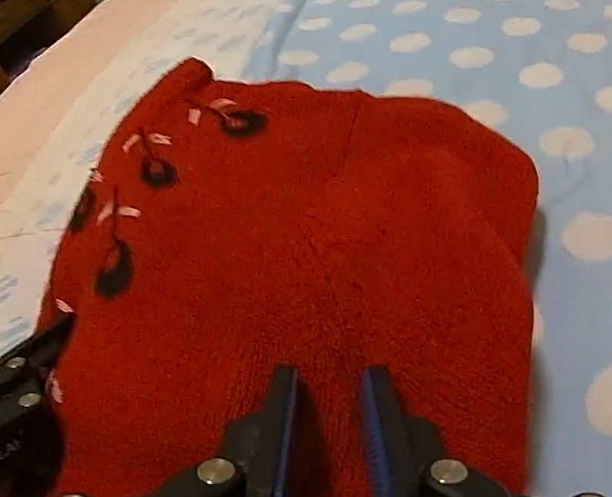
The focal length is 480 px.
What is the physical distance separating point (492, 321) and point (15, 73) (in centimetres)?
221.8

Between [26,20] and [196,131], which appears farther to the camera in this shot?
[26,20]

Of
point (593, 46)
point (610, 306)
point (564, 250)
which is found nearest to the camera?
point (610, 306)

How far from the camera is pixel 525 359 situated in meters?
0.12

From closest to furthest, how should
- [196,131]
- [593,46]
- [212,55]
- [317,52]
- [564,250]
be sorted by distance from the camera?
[564,250] < [196,131] < [593,46] < [317,52] < [212,55]

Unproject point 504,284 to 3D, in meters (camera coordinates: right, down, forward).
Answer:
(0.058, 0.011, 0.131)

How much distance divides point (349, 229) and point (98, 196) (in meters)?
0.13

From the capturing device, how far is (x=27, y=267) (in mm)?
294

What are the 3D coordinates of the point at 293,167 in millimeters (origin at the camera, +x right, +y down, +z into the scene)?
(-5, -34, 198)

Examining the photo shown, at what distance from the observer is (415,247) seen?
0.15 metres

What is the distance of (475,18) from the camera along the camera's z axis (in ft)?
1.13

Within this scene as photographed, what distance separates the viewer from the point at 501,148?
0.19m

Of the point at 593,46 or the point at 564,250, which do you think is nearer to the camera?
the point at 564,250

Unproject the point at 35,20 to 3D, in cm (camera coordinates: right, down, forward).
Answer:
(-132.3, -110.9, 184.2)

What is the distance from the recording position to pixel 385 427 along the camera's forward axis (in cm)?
8.9

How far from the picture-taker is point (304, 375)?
129 mm

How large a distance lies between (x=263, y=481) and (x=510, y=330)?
82mm

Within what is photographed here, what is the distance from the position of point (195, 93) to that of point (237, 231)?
4.91 inches

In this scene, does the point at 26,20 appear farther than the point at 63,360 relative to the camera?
Yes

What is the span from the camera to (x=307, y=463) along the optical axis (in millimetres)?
110

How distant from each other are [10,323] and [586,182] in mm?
339

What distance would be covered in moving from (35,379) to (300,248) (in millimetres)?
110

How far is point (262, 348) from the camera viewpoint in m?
0.14
